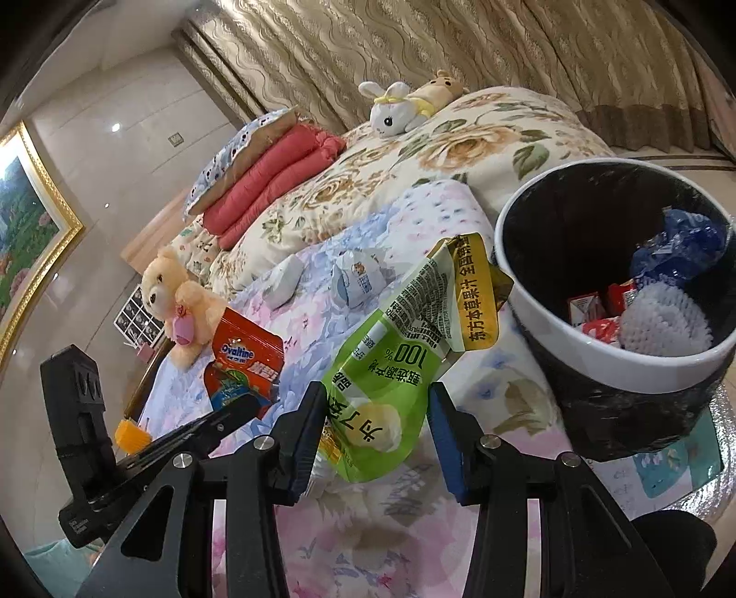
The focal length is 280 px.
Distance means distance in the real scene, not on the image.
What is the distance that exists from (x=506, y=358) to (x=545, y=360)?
0.03 meters

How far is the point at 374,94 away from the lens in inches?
25.10

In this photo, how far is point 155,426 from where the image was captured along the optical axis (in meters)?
0.42

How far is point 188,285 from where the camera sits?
44.2 centimetres

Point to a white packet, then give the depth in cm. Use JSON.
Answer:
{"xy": [284, 280], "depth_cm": 38.4}

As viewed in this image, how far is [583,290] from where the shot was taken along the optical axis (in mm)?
216

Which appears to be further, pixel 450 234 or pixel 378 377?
pixel 450 234

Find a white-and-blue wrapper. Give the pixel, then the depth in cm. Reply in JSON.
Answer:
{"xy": [359, 280], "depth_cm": 26.3}

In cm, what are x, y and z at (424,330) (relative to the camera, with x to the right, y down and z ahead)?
(2.1, 0.6, 11.7)

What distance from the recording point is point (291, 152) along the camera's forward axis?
31.71 inches

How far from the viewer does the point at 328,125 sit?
1.39m

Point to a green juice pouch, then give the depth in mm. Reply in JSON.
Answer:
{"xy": [405, 349], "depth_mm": 117}

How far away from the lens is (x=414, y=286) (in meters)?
0.12

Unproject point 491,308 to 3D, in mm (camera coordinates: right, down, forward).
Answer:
(47, -3, 108)

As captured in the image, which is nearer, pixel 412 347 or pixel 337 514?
pixel 412 347

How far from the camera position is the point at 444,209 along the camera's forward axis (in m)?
0.32

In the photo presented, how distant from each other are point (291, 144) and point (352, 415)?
0.95 metres

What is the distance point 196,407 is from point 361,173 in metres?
0.56

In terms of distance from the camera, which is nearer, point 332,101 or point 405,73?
point 405,73

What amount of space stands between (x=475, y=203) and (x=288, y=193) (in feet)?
2.28
